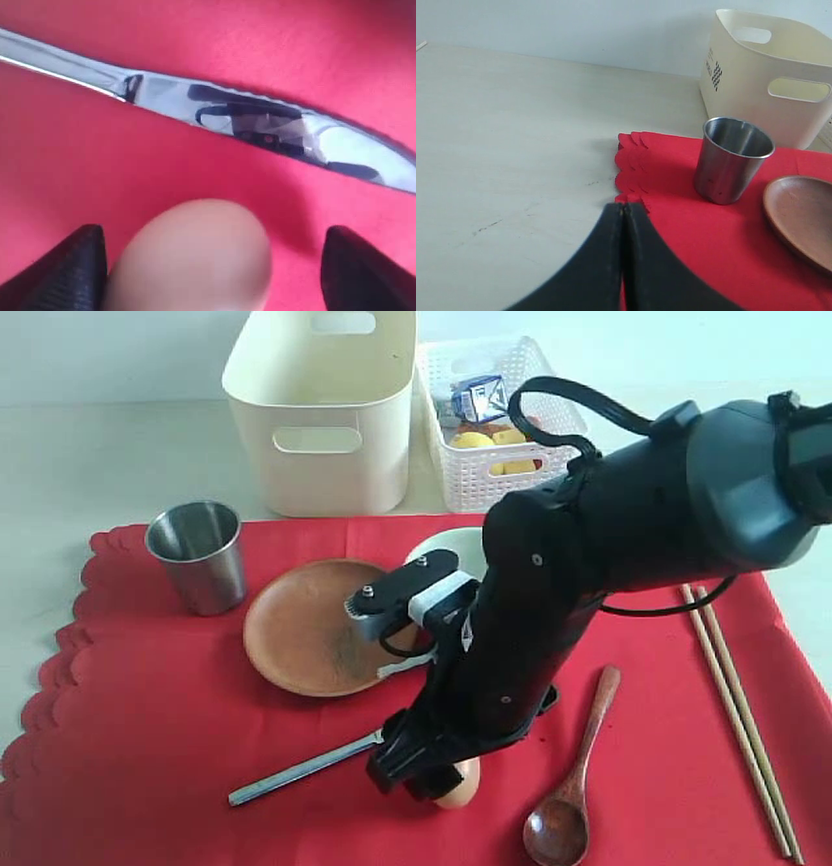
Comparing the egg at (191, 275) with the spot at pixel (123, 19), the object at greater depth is the spot at pixel (123, 19).
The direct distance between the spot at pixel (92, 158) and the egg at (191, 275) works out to 55 mm.
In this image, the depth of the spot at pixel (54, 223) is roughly 140 mm.
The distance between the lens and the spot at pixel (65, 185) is 136 mm.
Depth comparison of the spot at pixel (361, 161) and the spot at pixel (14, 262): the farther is the spot at pixel (14, 262).
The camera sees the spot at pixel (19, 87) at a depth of 132 mm.
